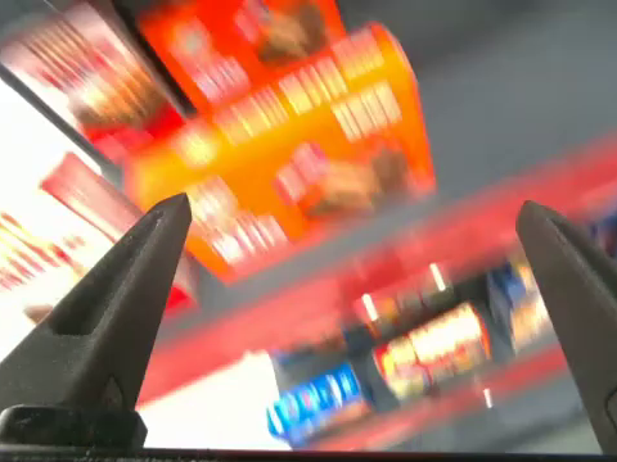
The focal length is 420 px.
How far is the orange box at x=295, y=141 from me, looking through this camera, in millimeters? 253 mm
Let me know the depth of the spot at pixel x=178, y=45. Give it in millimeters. 406 mm
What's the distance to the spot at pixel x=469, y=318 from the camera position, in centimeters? 57.3 cm
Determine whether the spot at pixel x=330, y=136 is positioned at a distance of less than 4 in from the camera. no
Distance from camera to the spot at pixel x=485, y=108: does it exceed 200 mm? yes
